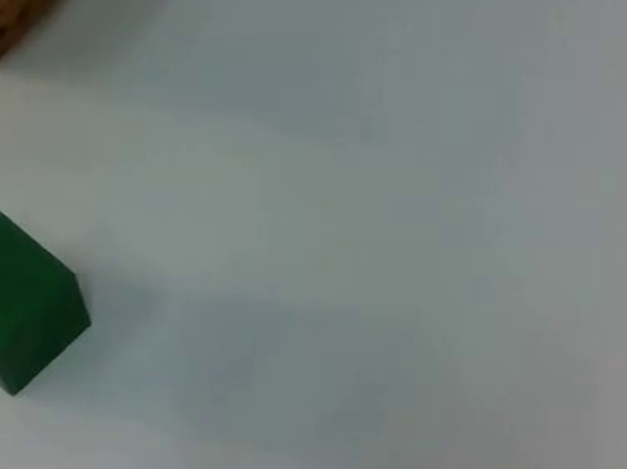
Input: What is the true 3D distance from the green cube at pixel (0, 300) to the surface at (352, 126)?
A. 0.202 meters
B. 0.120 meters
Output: A
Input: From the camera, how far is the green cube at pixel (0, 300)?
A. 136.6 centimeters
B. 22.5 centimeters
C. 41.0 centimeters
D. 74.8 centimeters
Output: C
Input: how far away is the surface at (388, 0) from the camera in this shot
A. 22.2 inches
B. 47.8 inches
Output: A
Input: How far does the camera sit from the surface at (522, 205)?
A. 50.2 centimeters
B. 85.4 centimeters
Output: A
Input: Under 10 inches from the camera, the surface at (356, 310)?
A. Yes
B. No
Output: B
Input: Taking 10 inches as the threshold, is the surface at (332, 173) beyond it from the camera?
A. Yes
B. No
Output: A
